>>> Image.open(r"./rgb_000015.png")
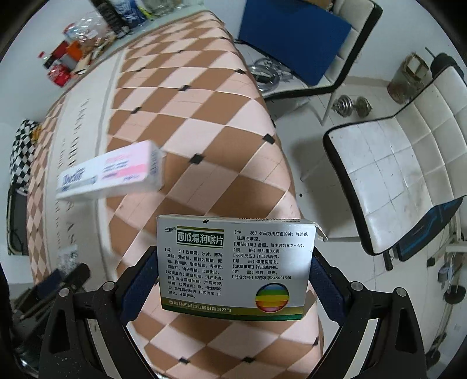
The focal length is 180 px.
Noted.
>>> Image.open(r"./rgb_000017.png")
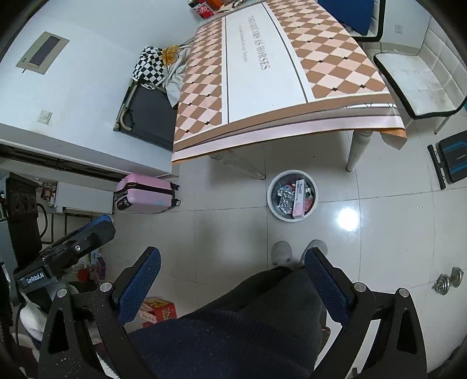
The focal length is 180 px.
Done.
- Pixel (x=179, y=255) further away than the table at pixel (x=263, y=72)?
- Yes.
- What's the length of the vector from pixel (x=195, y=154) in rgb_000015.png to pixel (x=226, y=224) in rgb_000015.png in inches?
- 4.8 in.
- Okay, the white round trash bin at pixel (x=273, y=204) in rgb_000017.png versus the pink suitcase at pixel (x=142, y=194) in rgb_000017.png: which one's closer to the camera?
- The white round trash bin.
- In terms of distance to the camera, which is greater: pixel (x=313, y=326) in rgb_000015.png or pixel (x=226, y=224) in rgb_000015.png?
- Pixel (x=313, y=326) in rgb_000015.png.
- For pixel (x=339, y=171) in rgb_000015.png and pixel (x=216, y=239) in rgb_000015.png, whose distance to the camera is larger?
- Pixel (x=339, y=171) in rgb_000015.png.
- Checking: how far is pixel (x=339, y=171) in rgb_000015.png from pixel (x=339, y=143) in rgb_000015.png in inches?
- 3.6 in.
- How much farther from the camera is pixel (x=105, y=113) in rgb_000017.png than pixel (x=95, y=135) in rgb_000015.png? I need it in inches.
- 25.8 in.
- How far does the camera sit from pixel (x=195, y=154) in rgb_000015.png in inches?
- 7.9 in.
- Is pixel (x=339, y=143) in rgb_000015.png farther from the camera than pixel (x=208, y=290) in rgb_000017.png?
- No.
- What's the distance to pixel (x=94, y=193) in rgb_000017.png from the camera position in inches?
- 78.0 in.
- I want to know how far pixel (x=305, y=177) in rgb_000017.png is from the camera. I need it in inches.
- 33.3 in.
